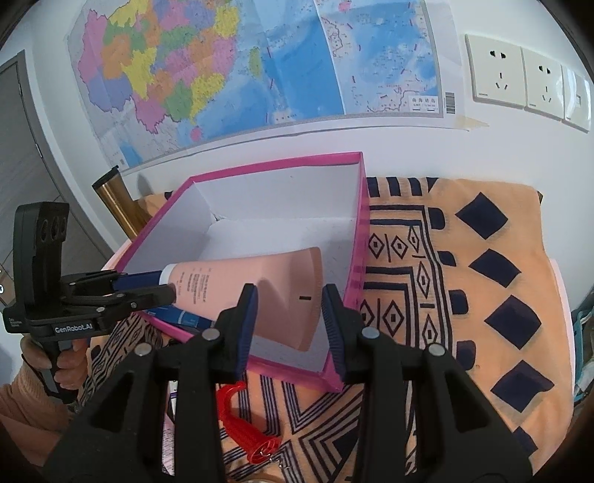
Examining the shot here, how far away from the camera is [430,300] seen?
0.208m

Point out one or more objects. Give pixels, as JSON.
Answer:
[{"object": "patterned cloth", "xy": [482, 297]}]

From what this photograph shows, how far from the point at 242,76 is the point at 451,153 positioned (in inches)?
12.39

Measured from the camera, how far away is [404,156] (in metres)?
0.272

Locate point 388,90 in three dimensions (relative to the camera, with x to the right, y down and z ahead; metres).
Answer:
(0.124, -0.175, 0.221)

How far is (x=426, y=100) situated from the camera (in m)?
0.207

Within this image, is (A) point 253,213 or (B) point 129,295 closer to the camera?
(B) point 129,295

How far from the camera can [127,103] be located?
0.382 meters

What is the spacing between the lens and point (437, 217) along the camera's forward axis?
26.0 centimetres

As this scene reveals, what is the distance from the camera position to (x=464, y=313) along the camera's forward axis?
0.178 m

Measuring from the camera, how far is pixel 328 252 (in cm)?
29.7

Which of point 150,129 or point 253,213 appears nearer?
point 253,213

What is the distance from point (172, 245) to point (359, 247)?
11.70 inches

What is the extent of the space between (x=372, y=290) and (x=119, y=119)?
682mm

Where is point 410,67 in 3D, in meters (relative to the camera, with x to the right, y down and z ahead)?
(0.145, -0.196, 0.186)

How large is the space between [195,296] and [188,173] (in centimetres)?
38.9

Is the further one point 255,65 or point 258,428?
point 255,65

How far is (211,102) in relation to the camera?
0.324 meters
